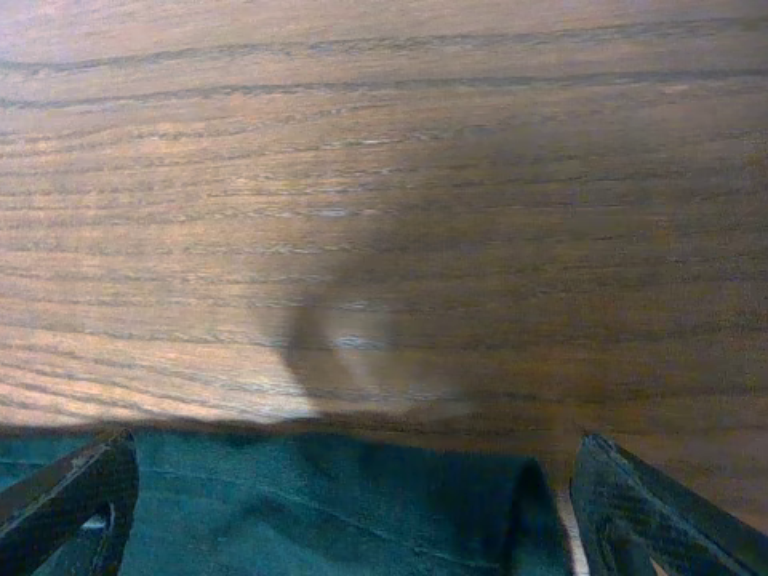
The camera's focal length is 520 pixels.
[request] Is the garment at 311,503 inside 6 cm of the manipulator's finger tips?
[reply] Yes
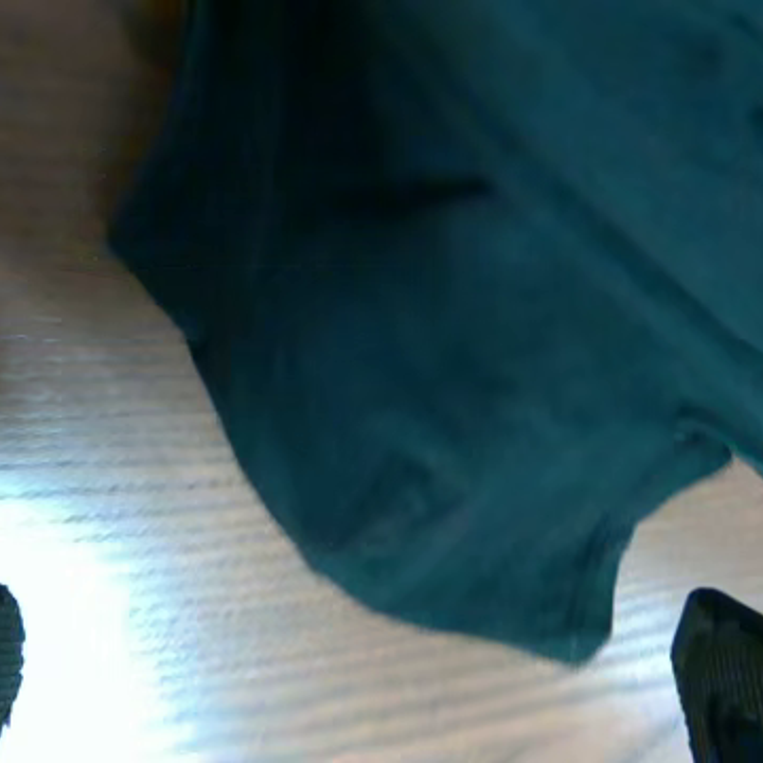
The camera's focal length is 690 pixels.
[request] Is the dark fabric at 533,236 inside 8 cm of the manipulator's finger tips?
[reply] No
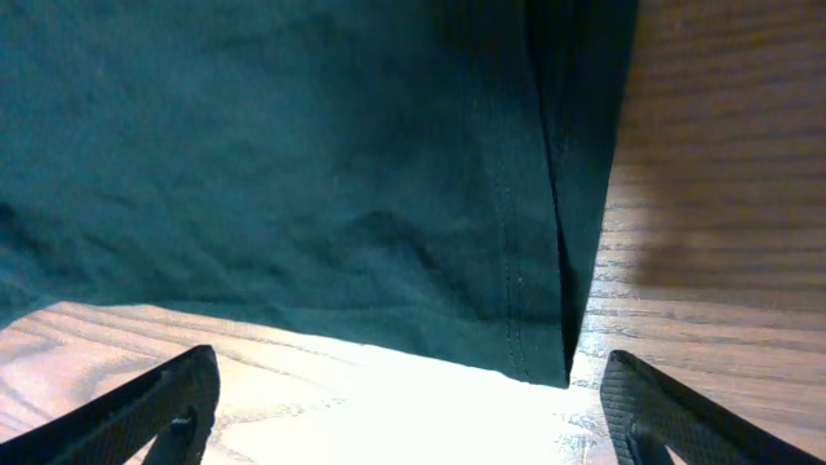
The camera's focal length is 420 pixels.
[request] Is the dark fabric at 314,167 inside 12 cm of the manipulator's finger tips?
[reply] Yes
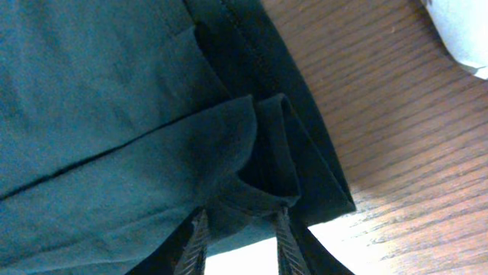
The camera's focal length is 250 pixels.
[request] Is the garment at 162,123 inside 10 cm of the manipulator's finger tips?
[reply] Yes
